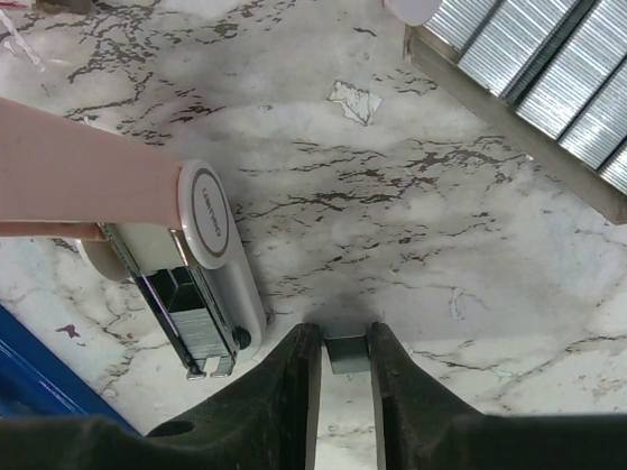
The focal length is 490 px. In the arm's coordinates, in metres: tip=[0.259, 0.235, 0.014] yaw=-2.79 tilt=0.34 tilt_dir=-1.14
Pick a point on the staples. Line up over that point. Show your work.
Staples: pixel (344, 352)
Going straight down, the gripper lands at: (344, 333)
Offset right in the image: about 0.000 m
Offset up in the image: about -0.008 m
Image right, in the arm's axes = (cos(yaw), sin(yaw)) = (cos(-2.79), sin(-2.79)) = (-0.939, -0.344)
Image up, in the arm's axes = (-sin(yaw), cos(yaw)) = (0.344, -0.939)
Move = offset right * image right + offset up * image up = 0.000 * (-0.939, -0.344) + (-0.008) * (0.344, -0.939) = (-0.003, 0.008) m
Target = tip + move = (0.259, 0.235) + (-0.003, 0.008) = (0.256, 0.243) m
Length of the move = sqrt((-0.003)^2 + 0.008^2) = 0.009 m
Already lined up (within 0.02 m)? 0.009 < 0.02, so yes
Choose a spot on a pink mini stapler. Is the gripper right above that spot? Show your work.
Pink mini stapler: pixel (29, 157)
Going straight down, the gripper lands at: (344, 333)
Offset right in the image: about -0.036 m
Offset up in the image: about 0.073 m
Image right, in the arm's axes = (cos(yaw), sin(yaw)) = (cos(-2.79), sin(-2.79)) = (-0.939, -0.344)
Image up, in the arm's axes = (-sin(yaw), cos(yaw)) = (0.344, -0.939)
Move = offset right * image right + offset up * image up = -0.036 * (-0.939, -0.344) + 0.073 * (0.344, -0.939) = (0.059, -0.056) m
Target = tip + move = (0.259, 0.235) + (0.059, -0.056) = (0.318, 0.179) m
Length of the move = sqrt(0.059^2 + (-0.056)^2) = 0.081 m
Lined up (within 0.02 m)? 0.081 >= 0.02, so no
